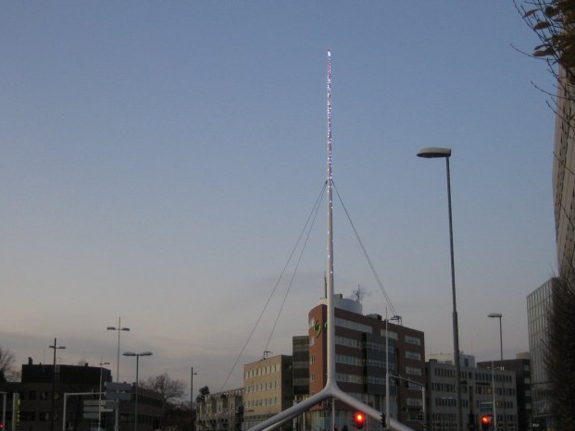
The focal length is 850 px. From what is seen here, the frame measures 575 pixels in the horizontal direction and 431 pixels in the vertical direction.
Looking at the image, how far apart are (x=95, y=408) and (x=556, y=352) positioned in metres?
26.7

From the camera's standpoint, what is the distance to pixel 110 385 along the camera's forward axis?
4636 cm

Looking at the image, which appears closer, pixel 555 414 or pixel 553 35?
pixel 553 35

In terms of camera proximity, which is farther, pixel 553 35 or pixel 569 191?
pixel 569 191

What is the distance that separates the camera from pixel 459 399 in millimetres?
29671

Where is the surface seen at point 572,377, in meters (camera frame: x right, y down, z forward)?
(9.68, 5.52, 28.92)

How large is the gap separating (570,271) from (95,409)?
2754 centimetres

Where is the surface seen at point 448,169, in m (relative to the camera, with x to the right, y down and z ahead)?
(6.02, -1.71, 31.78)

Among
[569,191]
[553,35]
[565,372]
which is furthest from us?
[569,191]

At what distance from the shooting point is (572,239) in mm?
37856

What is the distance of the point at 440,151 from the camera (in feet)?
102

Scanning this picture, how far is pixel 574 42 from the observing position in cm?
1053

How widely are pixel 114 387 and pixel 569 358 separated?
26154 millimetres

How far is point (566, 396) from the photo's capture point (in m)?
29.6

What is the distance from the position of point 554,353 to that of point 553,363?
2.00 ft

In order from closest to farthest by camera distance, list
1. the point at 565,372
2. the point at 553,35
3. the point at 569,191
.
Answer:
the point at 553,35 < the point at 565,372 < the point at 569,191

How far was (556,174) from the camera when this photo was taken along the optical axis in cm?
5439

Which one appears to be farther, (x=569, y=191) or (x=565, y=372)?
(x=569, y=191)

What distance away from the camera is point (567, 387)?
96.4ft

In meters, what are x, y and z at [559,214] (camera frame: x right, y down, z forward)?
(17.17, -0.09, 53.78)

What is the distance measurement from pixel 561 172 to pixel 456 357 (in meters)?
17.7

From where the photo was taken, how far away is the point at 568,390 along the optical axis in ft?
96.2

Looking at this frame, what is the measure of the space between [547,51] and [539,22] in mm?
674
